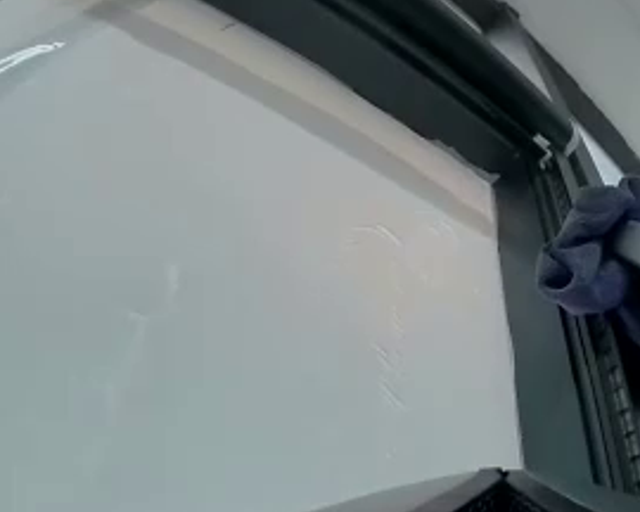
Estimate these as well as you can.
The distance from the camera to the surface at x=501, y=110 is 30.9cm.
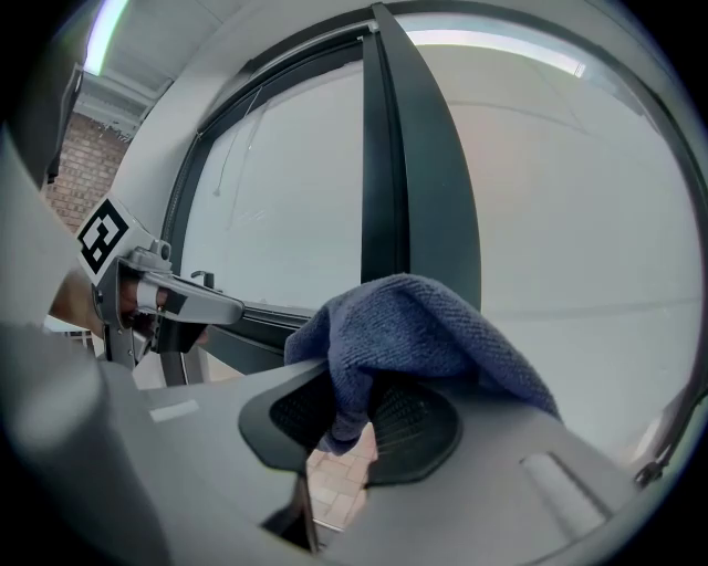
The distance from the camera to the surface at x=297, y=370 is 7.6cm.
